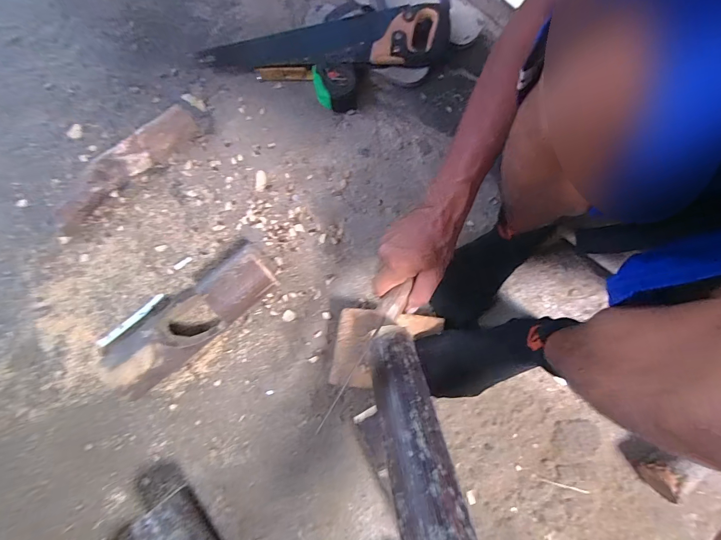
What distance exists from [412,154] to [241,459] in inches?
22.32

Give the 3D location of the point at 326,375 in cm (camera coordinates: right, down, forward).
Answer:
(-5.4, 16.5, 54.7)

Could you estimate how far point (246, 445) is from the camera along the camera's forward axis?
0.522 meters

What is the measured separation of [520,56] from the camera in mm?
328

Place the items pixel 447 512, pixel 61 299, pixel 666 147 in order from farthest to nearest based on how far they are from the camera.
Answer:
1. pixel 61 299
2. pixel 447 512
3. pixel 666 147

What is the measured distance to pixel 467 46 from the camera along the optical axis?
25.27 inches

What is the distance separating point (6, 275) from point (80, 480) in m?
0.342

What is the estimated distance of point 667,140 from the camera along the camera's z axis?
16.3 centimetres

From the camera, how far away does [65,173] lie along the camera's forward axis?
600mm

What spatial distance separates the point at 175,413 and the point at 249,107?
0.529 metres

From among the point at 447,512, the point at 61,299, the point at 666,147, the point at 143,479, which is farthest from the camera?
the point at 61,299

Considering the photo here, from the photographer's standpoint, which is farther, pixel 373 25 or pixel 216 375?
pixel 373 25

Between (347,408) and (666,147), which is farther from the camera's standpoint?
(347,408)

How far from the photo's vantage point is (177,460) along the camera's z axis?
0.515 m

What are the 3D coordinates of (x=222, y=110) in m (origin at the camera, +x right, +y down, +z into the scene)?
(-0.252, -0.292, 0.640)

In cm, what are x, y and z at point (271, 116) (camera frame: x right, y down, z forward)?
(-16.1, -27.7, 63.2)

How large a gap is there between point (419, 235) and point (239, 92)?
47.5 centimetres

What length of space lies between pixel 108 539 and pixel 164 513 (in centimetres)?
13.2

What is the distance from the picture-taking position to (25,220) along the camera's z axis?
0.582 meters

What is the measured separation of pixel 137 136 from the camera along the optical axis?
1.862 feet

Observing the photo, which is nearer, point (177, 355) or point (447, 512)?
point (447, 512)

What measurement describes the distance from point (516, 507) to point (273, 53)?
840 millimetres

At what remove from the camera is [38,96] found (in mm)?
625
